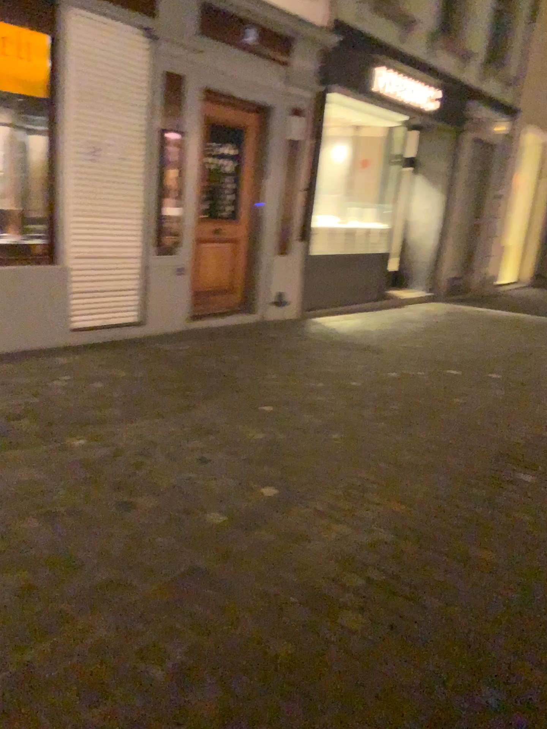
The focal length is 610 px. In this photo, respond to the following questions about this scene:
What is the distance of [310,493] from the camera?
312 centimetres

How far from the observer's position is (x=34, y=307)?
4781mm

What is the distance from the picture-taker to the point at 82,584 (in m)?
2.21

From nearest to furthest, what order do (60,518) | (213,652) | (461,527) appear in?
(213,652) < (60,518) < (461,527)

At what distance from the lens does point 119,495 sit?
2.86 metres

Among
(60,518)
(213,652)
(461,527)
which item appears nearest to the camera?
(213,652)

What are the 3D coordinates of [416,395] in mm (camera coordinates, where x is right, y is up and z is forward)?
(1173, -322, 4953)

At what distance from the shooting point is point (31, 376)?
4.25 metres

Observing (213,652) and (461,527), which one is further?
(461,527)

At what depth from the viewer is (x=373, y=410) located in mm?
4484

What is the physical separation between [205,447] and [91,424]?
70cm

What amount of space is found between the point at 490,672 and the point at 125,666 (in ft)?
3.77

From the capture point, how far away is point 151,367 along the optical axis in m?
4.80

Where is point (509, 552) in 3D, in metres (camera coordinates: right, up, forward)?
(1.06, -0.87, 2.70)

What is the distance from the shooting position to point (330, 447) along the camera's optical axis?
3732mm

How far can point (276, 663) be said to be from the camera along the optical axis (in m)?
1.89

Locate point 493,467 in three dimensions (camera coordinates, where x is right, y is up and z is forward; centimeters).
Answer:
(133, -67, 366)

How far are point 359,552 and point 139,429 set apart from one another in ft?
5.27

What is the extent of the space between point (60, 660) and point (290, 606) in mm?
790

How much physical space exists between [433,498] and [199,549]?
51.9 inches

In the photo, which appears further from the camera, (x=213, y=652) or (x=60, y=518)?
(x=60, y=518)

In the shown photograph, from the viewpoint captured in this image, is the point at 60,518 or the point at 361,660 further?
the point at 60,518

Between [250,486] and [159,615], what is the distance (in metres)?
1.10
